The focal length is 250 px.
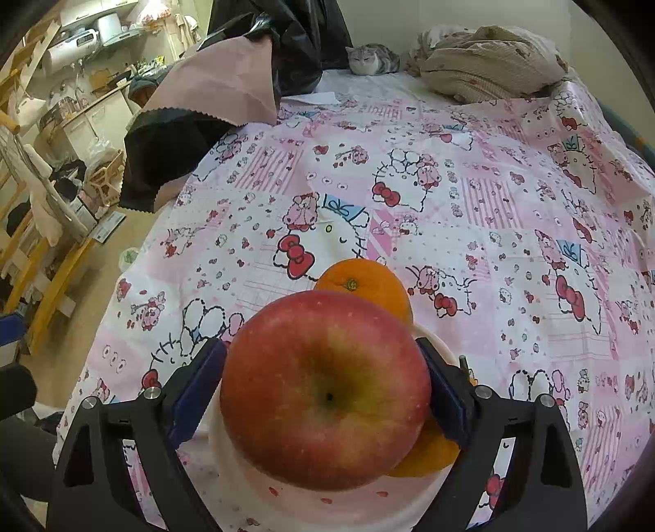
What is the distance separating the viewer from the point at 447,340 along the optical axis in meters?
0.193

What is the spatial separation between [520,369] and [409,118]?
0.535 meters

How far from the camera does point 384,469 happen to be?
0.065 metres

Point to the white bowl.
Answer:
(328, 508)

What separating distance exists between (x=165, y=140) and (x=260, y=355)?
404 millimetres

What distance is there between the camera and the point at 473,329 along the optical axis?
0.196 metres

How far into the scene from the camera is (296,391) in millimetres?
71

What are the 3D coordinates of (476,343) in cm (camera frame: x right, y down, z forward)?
(14.3, 6.5, 18.8)

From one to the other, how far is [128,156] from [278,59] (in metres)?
0.408

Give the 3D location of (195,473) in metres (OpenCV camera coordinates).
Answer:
(-0.102, 0.168, 0.142)

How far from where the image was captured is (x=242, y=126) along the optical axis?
430 mm

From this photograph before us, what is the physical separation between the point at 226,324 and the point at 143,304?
4.72 inches

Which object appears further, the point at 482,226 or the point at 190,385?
the point at 482,226

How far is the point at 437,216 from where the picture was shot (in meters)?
0.282

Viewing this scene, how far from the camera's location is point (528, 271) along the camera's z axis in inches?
8.31

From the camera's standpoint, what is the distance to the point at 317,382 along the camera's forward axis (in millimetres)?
73

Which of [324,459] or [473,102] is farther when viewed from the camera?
[473,102]

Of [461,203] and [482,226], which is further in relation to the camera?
[461,203]
